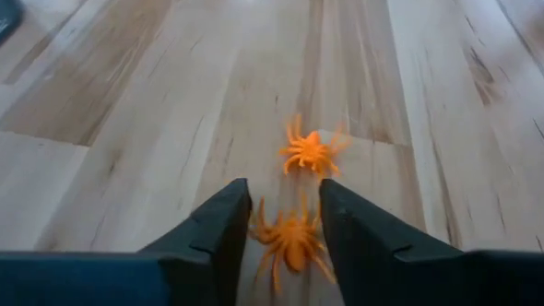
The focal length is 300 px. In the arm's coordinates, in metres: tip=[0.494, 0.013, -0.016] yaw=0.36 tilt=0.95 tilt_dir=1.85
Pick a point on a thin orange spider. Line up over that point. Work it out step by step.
Thin orange spider: pixel (289, 237)
Going straight down, the gripper lands at: (286, 194)
Error right in the image ~ -0.001 m
Error up in the image ~ -0.017 m
Image right, in the arm's axes = (cos(yaw), sin(yaw)) = (cos(0.36), sin(0.36)) = (0.936, 0.352)
Image up, in the arm's axes = (-sin(yaw), cos(yaw)) = (-0.352, 0.936)
Move = error right * image right + error up * image up = -0.001 * (0.936, 0.352) + (-0.017) * (-0.352, 0.936) = (0.005, -0.016) m
Target = tip + move = (0.494, 0.013) + (0.005, -0.016) = (0.499, -0.003) m
Length of the move = sqrt(0.005**2 + (-0.016)**2) = 0.017 m
Lined up before moving (within 0.02 m)? 0.017 < 0.02, so yes
